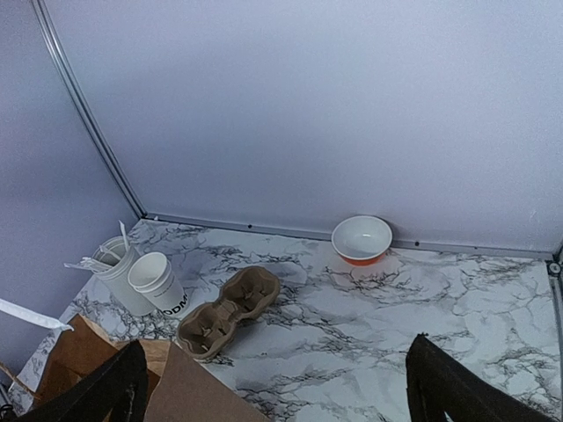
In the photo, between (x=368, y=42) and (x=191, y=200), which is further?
(x=191, y=200)

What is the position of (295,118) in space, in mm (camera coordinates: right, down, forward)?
(38, -164, 534)

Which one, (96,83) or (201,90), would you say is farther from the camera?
(96,83)

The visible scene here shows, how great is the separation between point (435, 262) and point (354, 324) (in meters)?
0.205

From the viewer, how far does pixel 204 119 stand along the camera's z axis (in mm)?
619

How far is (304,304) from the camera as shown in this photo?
54.4cm

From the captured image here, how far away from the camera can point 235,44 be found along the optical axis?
48.1 centimetres

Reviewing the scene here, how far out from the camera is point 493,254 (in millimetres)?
496

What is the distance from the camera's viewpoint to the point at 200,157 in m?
0.701

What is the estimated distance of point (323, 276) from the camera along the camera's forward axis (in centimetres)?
58.6

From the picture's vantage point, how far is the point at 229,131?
616 millimetres

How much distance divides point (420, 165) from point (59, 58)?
0.956m

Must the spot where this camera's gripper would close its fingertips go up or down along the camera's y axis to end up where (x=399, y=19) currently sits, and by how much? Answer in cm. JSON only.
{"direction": "up", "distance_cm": 32.2}

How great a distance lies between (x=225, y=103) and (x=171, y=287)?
37.4 centimetres

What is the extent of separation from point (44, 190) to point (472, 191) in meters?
1.016

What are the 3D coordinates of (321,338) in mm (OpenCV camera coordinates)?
(80, 222, 480)

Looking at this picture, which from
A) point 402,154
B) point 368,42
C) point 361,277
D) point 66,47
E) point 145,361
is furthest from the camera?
point 66,47

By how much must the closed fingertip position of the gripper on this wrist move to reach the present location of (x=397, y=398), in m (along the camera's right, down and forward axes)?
(0.180, 0.229, 0.268)

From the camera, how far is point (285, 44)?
449 mm

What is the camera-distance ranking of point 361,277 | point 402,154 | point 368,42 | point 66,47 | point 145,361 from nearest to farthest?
point 145,361 → point 368,42 → point 402,154 → point 361,277 → point 66,47

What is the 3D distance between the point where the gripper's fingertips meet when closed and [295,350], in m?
0.427

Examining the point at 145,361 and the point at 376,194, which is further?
the point at 376,194

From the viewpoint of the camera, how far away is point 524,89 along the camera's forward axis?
32.2cm

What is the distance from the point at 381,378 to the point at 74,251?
33.67 inches

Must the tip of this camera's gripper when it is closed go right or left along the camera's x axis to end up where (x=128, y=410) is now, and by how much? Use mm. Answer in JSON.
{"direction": "left", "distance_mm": 49}

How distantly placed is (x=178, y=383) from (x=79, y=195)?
0.802 meters

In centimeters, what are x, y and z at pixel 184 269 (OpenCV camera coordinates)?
(-21.7, 14.7, 69.9)
